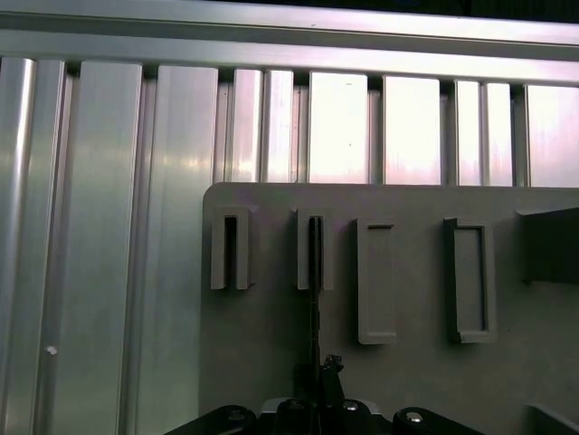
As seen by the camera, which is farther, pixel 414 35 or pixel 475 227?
pixel 414 35

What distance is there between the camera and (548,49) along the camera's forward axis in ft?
0.643

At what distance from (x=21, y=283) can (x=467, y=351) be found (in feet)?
0.724

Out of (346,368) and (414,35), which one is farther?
(414,35)

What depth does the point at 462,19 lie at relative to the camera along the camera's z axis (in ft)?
0.636

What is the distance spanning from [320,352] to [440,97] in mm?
149

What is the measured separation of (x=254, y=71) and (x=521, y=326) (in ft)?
0.616

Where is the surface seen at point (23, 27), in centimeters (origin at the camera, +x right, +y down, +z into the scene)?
(-13.5, -9.9, 18.1)

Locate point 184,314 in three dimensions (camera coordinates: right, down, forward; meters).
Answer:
(-0.051, 0.044, 0.174)

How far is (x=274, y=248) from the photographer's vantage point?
175 mm

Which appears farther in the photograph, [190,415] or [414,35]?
[414,35]

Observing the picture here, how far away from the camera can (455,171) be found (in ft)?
0.621

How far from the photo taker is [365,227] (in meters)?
0.167

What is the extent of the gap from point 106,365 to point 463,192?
7.73 inches

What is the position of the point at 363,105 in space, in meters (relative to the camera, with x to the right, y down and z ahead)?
(0.040, -0.062, 0.189)

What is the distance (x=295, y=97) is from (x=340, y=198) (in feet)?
0.198

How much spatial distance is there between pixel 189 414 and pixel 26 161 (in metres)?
0.148

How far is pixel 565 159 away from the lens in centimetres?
19.3

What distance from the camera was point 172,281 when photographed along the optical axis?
0.575ft

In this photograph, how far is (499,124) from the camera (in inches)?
7.58

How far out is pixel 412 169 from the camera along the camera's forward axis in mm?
187
